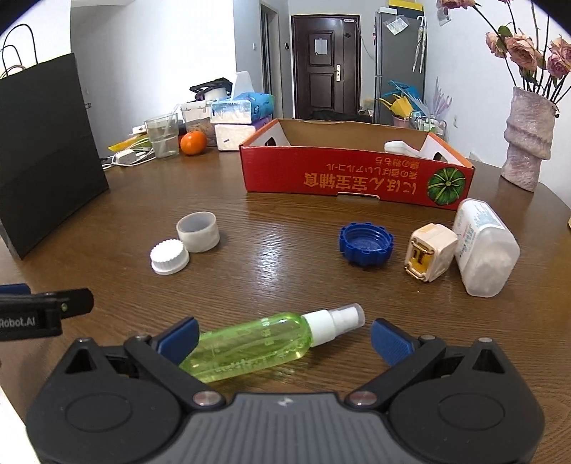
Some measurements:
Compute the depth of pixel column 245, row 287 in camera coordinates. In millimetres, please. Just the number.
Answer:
231
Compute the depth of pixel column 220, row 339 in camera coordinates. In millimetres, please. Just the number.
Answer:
154
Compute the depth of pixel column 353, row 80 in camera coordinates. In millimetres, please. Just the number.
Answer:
3744
